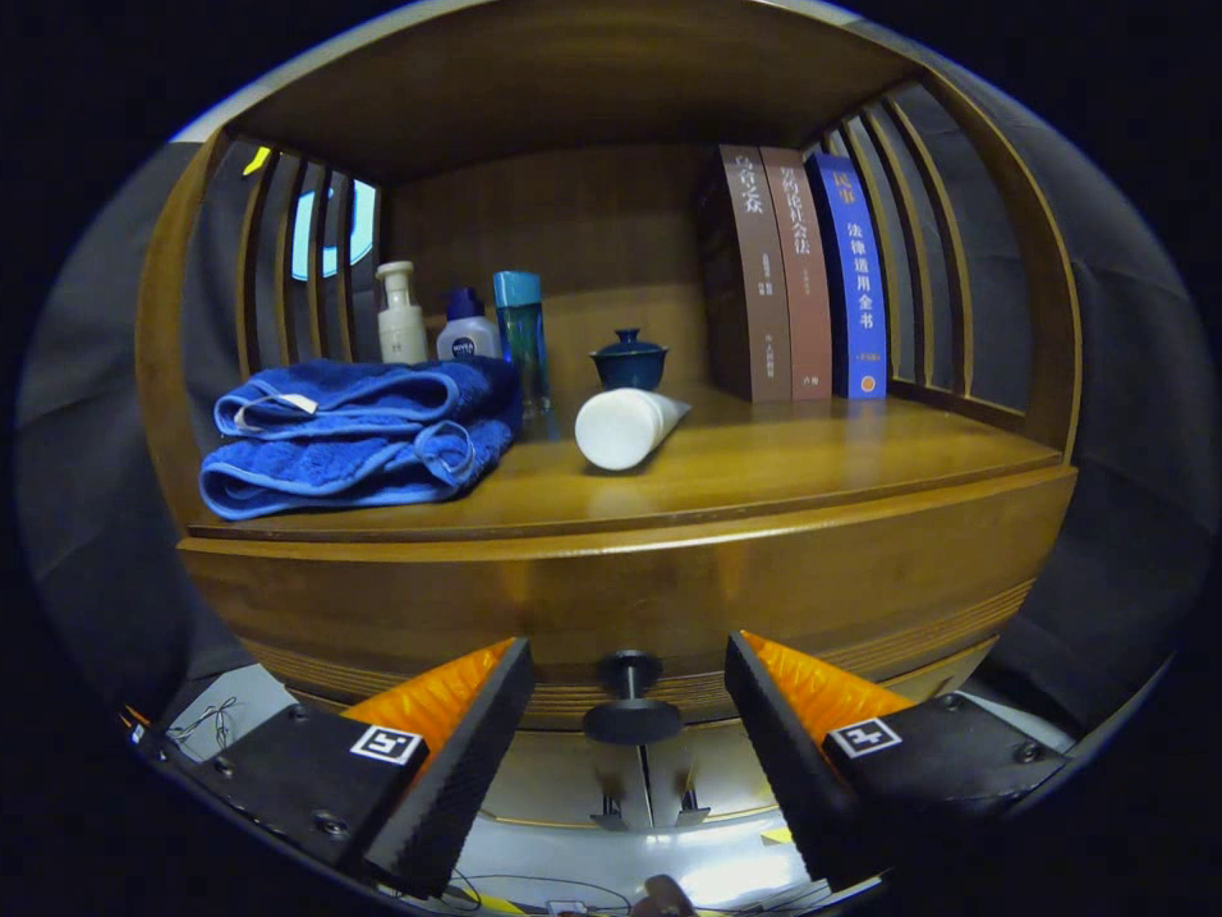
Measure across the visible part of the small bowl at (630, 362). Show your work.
Physical size ≈ 6.1 cm
Edge pixels: (593, 359), (664, 359)
Apparent size = 664 − 593 = 71 px
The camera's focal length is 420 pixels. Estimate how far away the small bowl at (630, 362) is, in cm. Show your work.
Distance from the camera = focal length × physical size ÷ apparent size = 420 × 6.1 ÷ 71 = 36.1 cm
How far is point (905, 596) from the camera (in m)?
0.144
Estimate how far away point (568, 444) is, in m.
0.246
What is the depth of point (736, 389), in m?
0.360
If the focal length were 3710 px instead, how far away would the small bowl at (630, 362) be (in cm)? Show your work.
Distance from the camera = focal length × physical size ÷ apparent size = 3710 × 6.1 ÷ 71 = 318.7 cm
